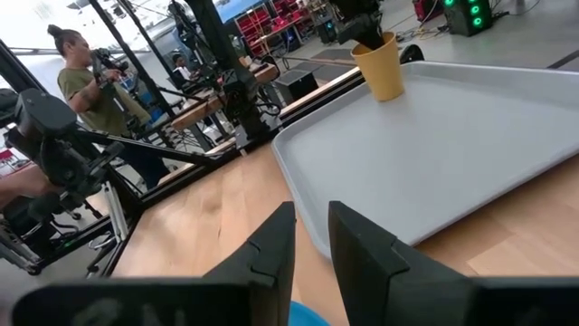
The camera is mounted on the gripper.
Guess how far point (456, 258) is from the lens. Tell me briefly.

About 23.8 centimetres.

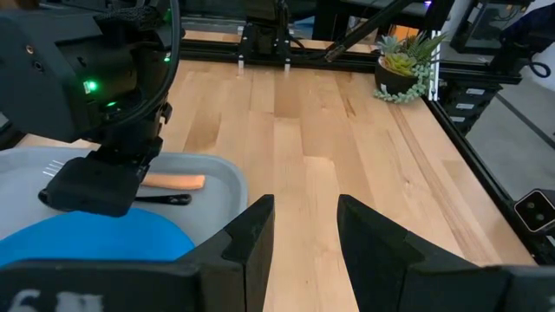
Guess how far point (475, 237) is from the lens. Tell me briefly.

About 37.4 centimetres.

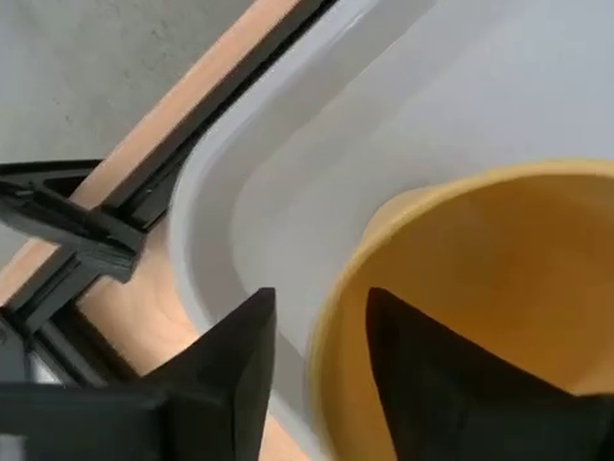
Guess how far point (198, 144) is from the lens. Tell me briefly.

About 16.2 centimetres.

